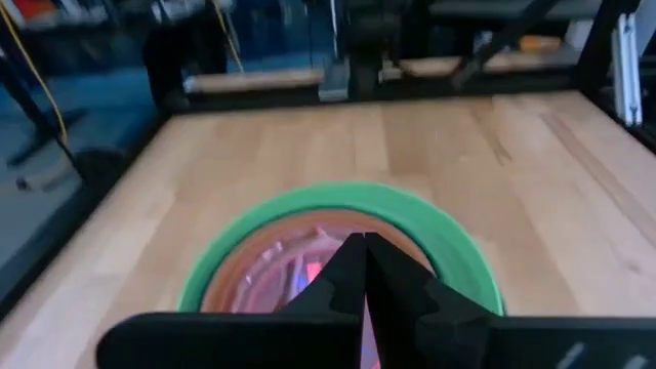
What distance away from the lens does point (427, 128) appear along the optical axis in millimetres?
494

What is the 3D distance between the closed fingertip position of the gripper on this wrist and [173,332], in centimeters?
7.9

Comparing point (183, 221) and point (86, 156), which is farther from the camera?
point (86, 156)

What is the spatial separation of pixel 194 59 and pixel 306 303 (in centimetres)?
234.6

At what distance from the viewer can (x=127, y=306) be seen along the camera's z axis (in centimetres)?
31.1

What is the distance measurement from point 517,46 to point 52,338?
869 millimetres

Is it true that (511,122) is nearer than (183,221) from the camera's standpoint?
No

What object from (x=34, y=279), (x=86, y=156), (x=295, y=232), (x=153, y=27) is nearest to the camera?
(x=295, y=232)

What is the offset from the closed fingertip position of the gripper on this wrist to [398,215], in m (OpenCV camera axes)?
(0.058, 0.009, 0.226)

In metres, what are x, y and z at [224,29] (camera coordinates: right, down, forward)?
(-0.689, -1.033, 2.146)

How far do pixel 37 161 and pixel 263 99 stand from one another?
2403mm

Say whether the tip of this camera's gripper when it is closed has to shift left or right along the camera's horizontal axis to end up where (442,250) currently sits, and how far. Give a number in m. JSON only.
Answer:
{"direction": "right", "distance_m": 0.091}

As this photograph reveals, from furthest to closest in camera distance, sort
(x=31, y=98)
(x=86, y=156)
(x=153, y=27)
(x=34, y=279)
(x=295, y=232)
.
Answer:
(x=31, y=98), (x=153, y=27), (x=86, y=156), (x=34, y=279), (x=295, y=232)

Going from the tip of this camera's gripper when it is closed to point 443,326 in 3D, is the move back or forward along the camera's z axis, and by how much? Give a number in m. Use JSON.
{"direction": "back", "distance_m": 0.060}

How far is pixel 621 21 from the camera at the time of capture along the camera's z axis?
462 mm

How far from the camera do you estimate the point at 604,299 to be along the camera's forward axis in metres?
0.273

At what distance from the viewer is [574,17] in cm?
65.7

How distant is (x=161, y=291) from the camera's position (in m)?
0.321

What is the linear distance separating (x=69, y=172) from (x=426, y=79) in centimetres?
228.7

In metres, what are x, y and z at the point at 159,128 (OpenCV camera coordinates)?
(-0.297, -0.103, 0.572)

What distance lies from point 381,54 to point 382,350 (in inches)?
20.41

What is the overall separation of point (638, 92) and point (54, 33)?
222.4 cm

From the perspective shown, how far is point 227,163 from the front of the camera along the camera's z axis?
0.476 m

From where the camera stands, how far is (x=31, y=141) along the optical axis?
238.0 centimetres

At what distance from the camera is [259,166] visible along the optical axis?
46.2 cm

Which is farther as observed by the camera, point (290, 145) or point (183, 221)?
point (290, 145)

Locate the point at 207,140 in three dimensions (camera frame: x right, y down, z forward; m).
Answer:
(-0.197, -0.075, 0.528)
